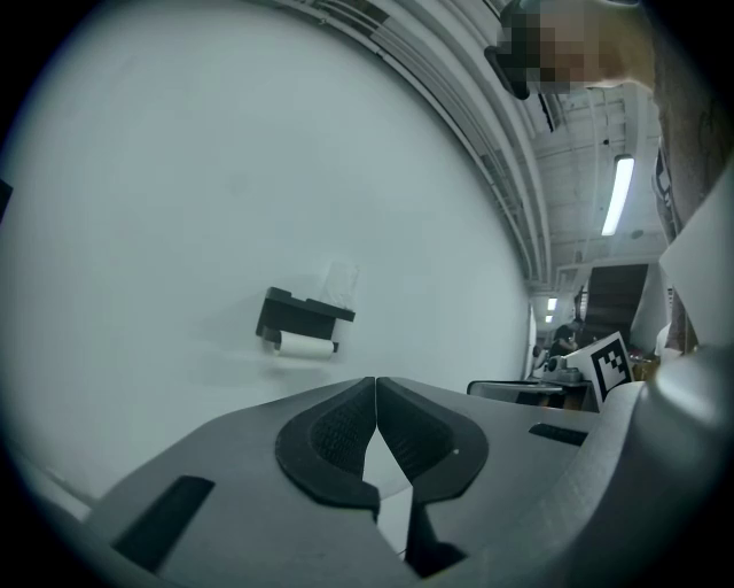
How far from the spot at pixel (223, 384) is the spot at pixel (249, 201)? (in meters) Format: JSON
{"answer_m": 0.38}
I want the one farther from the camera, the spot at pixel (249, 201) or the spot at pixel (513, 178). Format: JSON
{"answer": "spot at pixel (513, 178)"}
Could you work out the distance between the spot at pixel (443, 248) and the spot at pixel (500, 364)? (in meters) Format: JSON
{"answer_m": 1.64}
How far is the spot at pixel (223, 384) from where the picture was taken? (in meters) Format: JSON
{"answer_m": 0.26}
